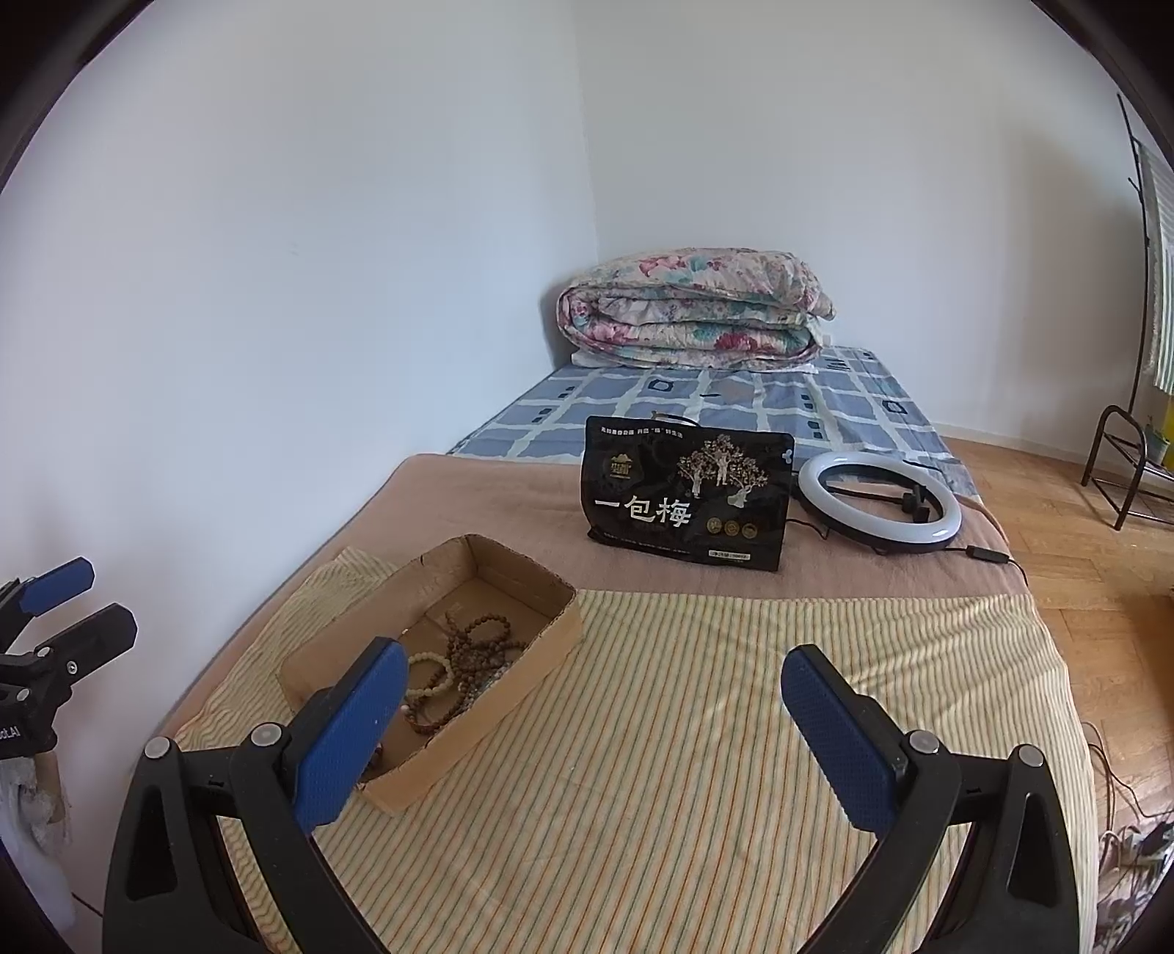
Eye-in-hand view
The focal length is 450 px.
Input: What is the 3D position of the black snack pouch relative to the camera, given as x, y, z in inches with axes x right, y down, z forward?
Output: (4.2, -0.5, 19.2)
